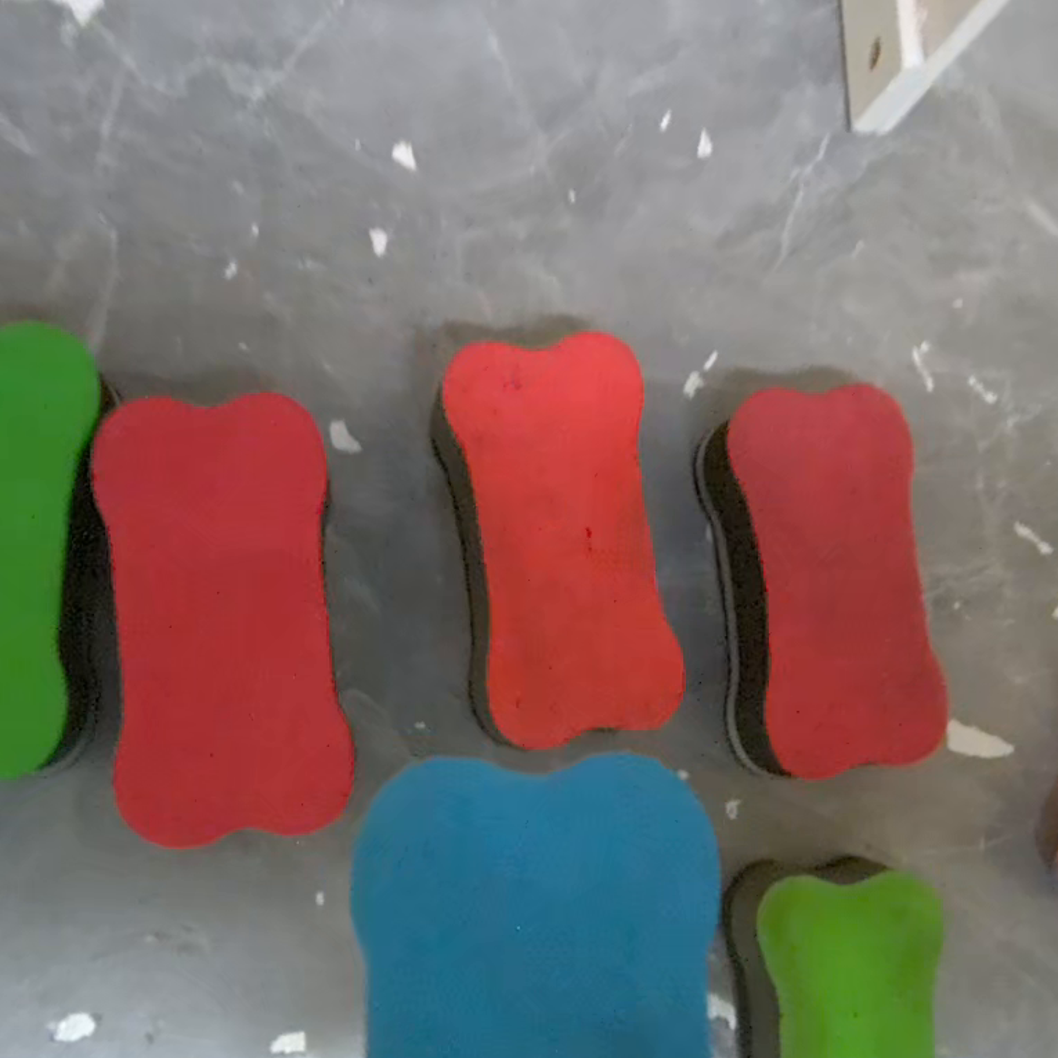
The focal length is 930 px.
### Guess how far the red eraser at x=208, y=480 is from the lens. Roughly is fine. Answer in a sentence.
The depth is 0.16 meters.

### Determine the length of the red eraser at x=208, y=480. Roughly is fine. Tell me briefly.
Somewhere around 0.07 meters.

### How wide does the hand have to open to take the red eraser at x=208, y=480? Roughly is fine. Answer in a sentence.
It's about 0.03 meters across.

